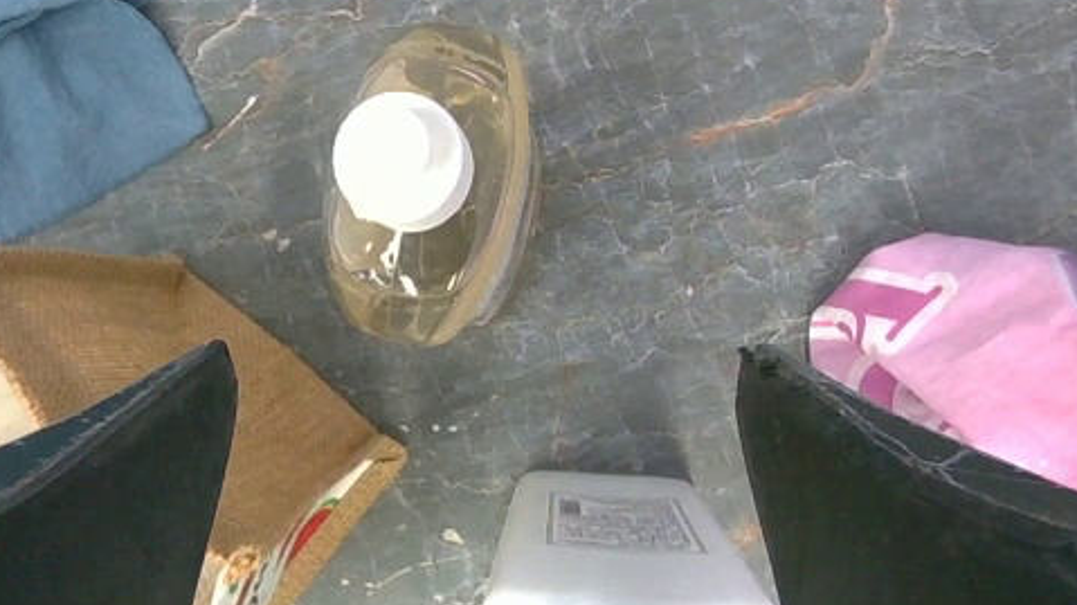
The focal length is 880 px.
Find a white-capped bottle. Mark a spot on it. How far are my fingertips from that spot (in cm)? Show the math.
Where the fingertips would meet: at (481, 374), depth ~ 14.9 cm
White-capped bottle: at (435, 149), depth ~ 19.4 cm
Forward = object depth - fingertip depth = 19.4 - 14.9 = 4.5 cm
Right of the fingertips ~ -1.1 cm
Down from the fingertips ~ -4.4 cm
Distance = sqrt(forward**2 + right**2 + down**2) = sqrt(4.5**2 + (-1.1)**2 + (-4.4)**2) = 6.4 cm
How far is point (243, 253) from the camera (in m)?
0.39
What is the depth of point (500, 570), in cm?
23.3
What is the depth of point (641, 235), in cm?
37.1
